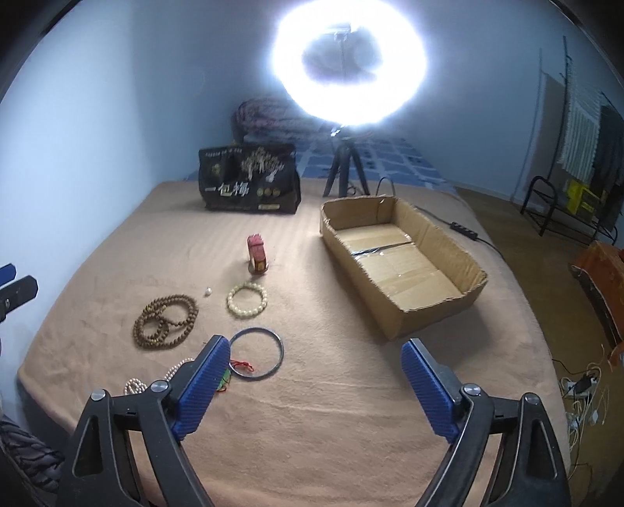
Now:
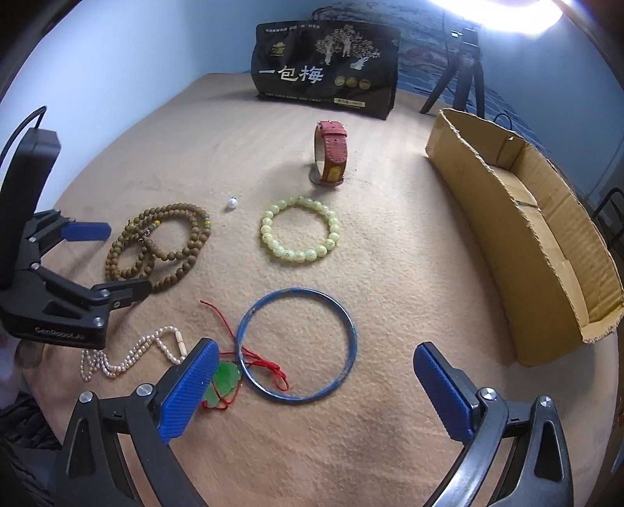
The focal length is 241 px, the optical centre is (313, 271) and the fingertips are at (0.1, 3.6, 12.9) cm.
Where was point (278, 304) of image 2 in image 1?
[243, 337]
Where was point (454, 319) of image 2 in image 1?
[337, 327]
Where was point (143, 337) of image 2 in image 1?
[172, 367]
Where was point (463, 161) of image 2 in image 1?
[332, 240]
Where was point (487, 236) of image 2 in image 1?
[353, 279]
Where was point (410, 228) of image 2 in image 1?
[307, 286]
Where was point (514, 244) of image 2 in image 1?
[361, 280]
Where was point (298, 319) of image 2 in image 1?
[253, 341]
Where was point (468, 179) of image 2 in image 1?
[337, 250]
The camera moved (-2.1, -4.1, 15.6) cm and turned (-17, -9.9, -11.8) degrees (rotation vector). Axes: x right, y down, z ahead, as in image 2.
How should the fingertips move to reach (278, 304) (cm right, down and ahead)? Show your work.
Match in image 1: (243, 337)
Lens distortion: small
Corrected for the turn = (243, 337) rotated by (17, 9.9, 11.8) degrees = (284, 253)
Disparity in y = 253 − 304 = -51 px
Pixels from centre = 253 − 271 = -18 px
Depth = (focal length × move down − pixels from centre × move ahead) / disparity = (241 × (-4.1) − (-18) × 15.6) / (-51) = (-988.1 − (-280.8)) / (-51) = -707.3 / (-51) = 13.9 cm
Right of the camera = (x − centre x) × depth / focal length = (278 − 313) × 13.9 / 241 = -2.0 cm
Down from the camera = (y − centre y) × depth / focal length = (304 − 271) × 13.9 / 241 = 1.9 cm
From the fingertips = (right, down, depth) − fingertips = (-2.0, 1.9, 13.9) − (0.1, 3.6, 12.9) = (-2.1, -1.7, 1.0) cm
Between the fingers? maybe
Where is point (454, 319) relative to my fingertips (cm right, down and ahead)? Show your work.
Match in image 1: (337, 327)
Lens distortion: too large to triangulate
Estimated depth ≈ 14.0 cm
Right of the camera ≈ 9.5 cm
Down from the camera ≈ 3.3 cm
From the fingertips = (right, down, depth) − fingertips = (9.5, 3.3, 14.0) − (0.1, 3.6, 12.9) = (9.4, -0.3, 1.1) cm
Between the fingers? no
